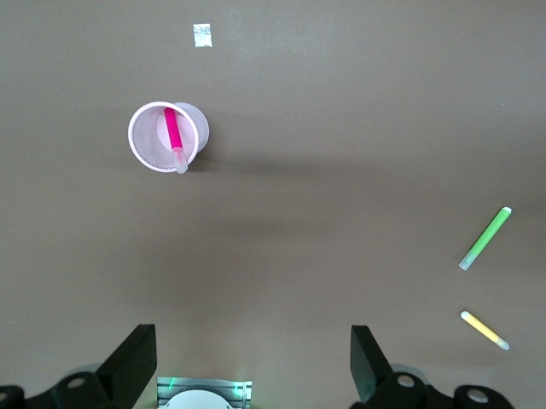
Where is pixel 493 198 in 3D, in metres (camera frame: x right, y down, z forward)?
(0.373, -0.016, 0.561)

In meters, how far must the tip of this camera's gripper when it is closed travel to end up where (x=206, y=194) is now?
0.410

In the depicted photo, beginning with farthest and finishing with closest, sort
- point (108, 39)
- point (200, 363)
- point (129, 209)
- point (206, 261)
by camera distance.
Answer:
point (200, 363) → point (206, 261) → point (129, 209) → point (108, 39)

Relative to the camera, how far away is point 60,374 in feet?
2.224

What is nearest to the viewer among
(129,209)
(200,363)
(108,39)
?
(108,39)

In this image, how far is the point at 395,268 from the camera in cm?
60.5

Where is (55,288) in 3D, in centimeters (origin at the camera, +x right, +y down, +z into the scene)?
(-40.9, 14.9, 60.7)

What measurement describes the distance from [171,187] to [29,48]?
0.906ft

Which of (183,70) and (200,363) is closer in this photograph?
(183,70)

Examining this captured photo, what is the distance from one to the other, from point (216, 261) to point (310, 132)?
0.911 feet

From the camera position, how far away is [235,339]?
0.654 m

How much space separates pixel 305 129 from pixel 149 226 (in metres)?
0.311

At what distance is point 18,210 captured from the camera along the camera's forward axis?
555mm

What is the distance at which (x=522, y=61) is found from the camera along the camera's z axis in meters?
0.489

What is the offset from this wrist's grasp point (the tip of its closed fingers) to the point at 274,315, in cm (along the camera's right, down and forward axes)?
(0.8, 14.5, 47.1)

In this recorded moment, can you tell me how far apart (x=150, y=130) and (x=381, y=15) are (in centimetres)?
37.0

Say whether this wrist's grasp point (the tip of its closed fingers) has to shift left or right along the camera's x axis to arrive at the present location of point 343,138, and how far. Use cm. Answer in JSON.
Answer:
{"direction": "right", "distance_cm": 11.7}

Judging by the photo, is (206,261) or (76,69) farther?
(206,261)

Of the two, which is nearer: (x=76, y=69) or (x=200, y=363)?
(x=76, y=69)

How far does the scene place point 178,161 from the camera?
42.2 cm

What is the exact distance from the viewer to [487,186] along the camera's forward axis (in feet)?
1.815

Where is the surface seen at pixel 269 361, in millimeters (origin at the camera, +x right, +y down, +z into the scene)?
(-13, 314, 674)

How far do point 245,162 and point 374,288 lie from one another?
1.098ft

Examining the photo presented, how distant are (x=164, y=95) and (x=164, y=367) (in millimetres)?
534

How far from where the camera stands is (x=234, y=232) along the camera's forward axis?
575 mm

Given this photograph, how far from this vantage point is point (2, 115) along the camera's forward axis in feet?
1.649

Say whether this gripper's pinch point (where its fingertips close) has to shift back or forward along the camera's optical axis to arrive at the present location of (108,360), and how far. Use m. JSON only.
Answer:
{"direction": "back", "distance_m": 0.046}
